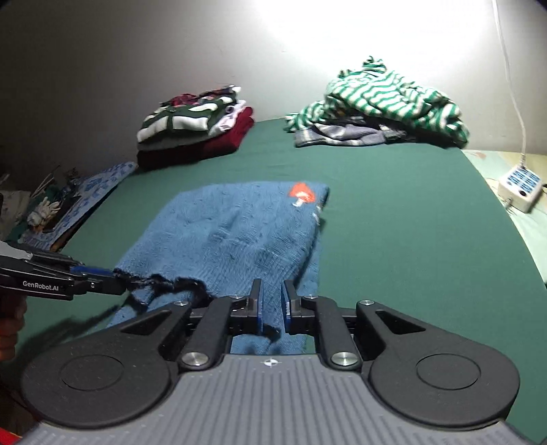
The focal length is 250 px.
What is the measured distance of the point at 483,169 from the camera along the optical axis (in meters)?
0.485

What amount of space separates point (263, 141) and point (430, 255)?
0.430 meters

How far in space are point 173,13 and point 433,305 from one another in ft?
2.741

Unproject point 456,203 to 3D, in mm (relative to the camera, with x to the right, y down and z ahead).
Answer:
(238, -23, 264)

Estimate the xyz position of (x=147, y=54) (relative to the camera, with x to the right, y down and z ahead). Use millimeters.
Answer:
(-376, -507, 582)

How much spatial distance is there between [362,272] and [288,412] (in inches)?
8.40

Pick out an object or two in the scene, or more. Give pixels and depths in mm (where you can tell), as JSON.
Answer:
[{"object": "white power strip", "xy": [520, 187]}, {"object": "sweater", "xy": [232, 240], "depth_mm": 233}]

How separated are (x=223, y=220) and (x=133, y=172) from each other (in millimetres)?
525

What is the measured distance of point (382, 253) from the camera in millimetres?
243

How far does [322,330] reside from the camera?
7.3cm

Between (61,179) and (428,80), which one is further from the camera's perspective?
(61,179)

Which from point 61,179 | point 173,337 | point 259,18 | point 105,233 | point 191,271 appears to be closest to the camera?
point 173,337

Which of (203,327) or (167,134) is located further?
(167,134)

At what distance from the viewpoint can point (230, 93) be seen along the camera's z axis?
559mm

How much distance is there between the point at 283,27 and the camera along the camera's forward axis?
0.502 m

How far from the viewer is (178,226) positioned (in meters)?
0.269

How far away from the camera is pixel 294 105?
63.8 centimetres

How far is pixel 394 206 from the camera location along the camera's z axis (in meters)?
0.292
